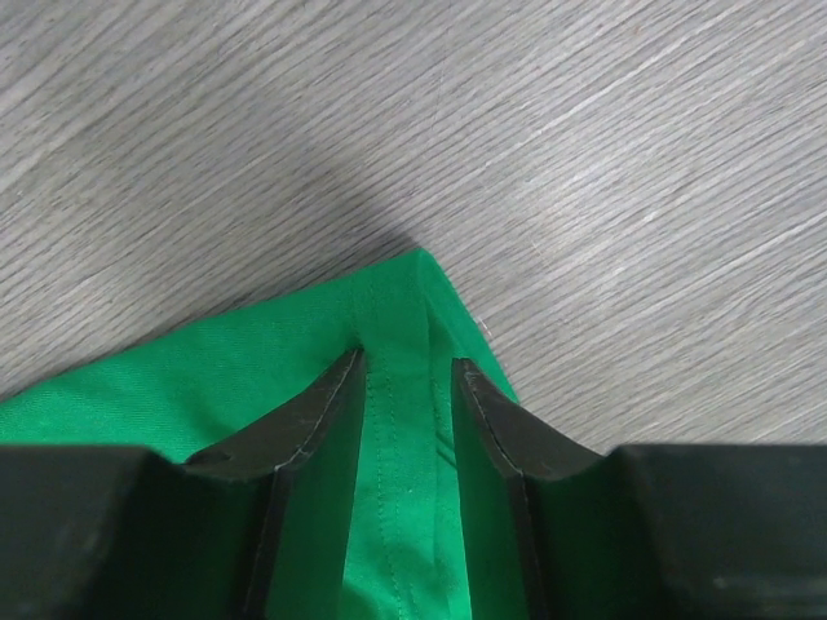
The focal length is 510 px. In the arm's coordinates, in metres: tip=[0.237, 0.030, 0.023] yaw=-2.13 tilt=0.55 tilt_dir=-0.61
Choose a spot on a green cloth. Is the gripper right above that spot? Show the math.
Green cloth: pixel (173, 394)
Going straight down, the gripper lands at: (405, 365)
Offset right in the image ~ -0.070 m
Offset up in the image ~ -0.010 m
Image right, in the arm's axes = (cos(yaw), sin(yaw)) = (cos(-2.13), sin(-2.13)) = (-0.531, -0.848)
Image up, in the arm's axes = (-sin(yaw), cos(yaw)) = (0.848, -0.531)
Move = offset right * image right + offset up * image up = -0.070 * (-0.531, -0.848) + (-0.010) * (0.848, -0.531) = (0.029, 0.065) m
New position = tip + move = (0.237, 0.030) + (0.029, 0.065) = (0.266, 0.095) m
Distance to move = sqrt(0.029**2 + 0.065**2) = 0.071 m
Lined up (within 0.02 m)? 0.071 >= 0.02, so no
